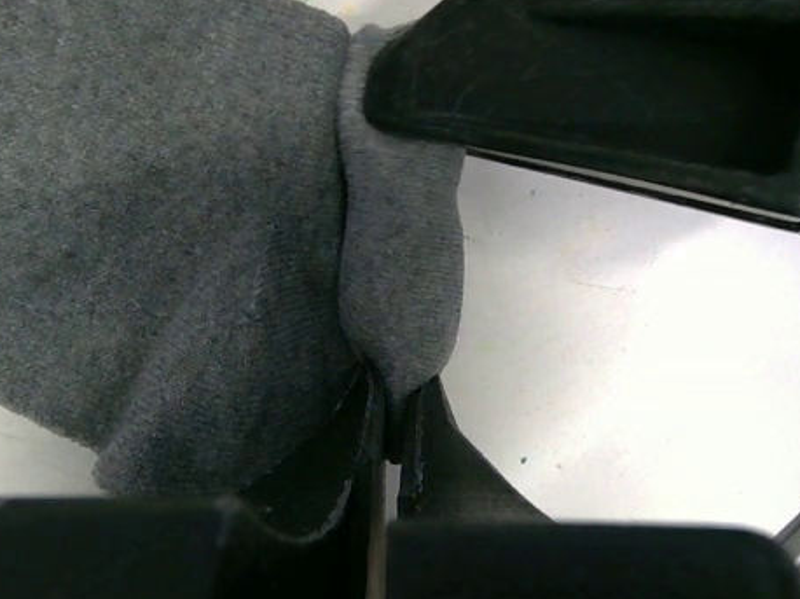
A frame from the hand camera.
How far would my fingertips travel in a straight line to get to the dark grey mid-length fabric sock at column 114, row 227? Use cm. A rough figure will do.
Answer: about 7 cm
